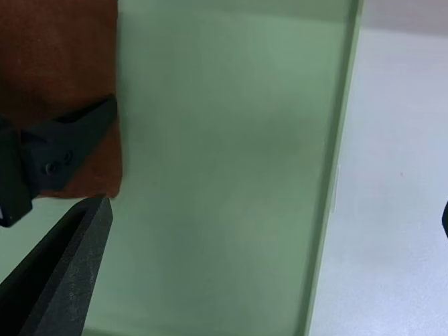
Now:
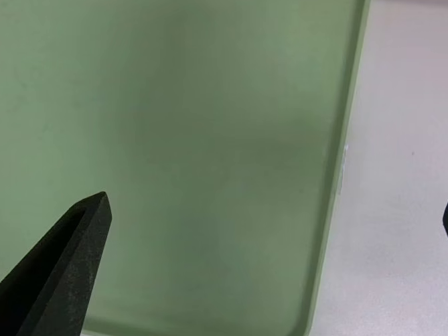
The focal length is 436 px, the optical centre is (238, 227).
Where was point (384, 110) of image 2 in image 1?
[374, 132]
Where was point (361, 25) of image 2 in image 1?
[351, 52]
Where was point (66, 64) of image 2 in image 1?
hidden
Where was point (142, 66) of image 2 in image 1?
[145, 93]
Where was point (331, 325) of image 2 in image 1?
[327, 335]
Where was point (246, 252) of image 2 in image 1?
[245, 267]
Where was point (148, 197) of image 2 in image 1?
[152, 217]
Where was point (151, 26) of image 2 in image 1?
[153, 55]
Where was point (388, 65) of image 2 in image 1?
[376, 90]
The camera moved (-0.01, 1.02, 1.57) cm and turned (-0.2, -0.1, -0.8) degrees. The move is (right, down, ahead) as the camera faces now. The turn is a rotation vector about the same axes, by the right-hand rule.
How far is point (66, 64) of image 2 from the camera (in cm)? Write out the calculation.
Same point in image 1: hidden, so can't triangulate
Estimated depth ≈ 27.7 cm
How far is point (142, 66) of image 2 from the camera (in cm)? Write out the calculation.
Same point in image 1: (145, 93)
Lens distortion: small
Without the rotation = (145, 93) rotated by (0.2, 0.1, 0.8) degrees = (148, 90)
Shift in y = 90 − 66 = 24 px
Pixels from centre = 90 − 227 = -137 px
Depth = (focal length × move down − pixels from centre × move ahead) / shift = (436 × 1.02 − (-137) × 1.57) / 24 = (444.72 − (-215.09)) / 24 = 659.81 / 24 = 27.5 cm
